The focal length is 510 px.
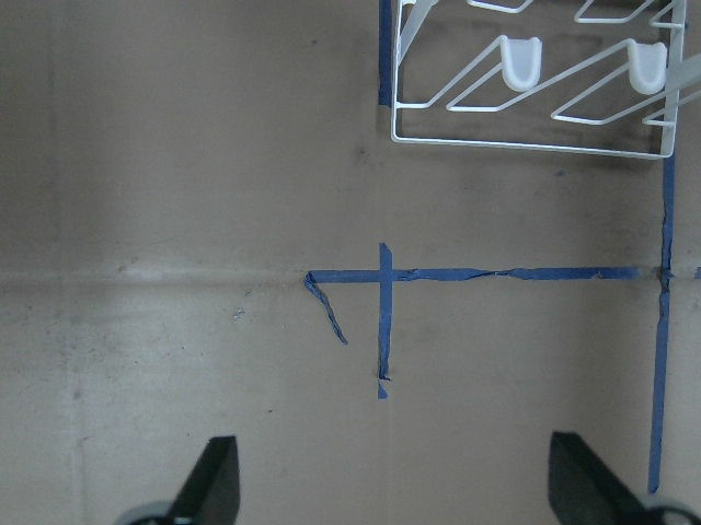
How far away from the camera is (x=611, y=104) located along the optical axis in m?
0.418

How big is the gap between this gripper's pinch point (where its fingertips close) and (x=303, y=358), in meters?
0.260

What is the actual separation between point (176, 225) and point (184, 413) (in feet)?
0.496

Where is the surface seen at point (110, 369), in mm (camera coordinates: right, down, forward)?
(-192, 84, 402)

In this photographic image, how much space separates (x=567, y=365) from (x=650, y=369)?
0.075 metres

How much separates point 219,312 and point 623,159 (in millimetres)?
355

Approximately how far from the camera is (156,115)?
1.280 feet

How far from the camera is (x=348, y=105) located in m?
0.402

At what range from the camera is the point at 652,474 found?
0.446 meters

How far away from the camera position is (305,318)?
1.352 ft

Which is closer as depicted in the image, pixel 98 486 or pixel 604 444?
pixel 98 486

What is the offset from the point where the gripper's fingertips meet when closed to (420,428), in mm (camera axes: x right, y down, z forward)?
(45, 81, 267)

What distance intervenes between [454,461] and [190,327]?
246 mm

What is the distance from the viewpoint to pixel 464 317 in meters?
0.423

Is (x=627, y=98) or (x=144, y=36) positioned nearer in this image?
(x=144, y=36)

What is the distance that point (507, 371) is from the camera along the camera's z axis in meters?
0.430

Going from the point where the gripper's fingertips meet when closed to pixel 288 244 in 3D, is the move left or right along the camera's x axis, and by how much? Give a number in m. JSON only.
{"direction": "left", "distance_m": 0.063}

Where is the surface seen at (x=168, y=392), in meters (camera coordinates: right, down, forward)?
(-0.148, 0.104, 0.407)

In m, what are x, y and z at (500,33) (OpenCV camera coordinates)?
(0.118, -0.184, 0.407)

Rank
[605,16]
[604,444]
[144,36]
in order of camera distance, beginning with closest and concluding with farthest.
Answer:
[144,36]
[605,16]
[604,444]

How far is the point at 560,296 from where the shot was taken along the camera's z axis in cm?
42.8

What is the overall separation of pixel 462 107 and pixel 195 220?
0.752ft

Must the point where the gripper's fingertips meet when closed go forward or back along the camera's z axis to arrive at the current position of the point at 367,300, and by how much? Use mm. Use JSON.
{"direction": "forward", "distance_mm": 255}

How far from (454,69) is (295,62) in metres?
0.126

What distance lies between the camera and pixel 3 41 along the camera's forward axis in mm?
376

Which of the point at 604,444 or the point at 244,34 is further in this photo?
the point at 604,444

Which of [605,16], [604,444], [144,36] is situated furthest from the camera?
[604,444]
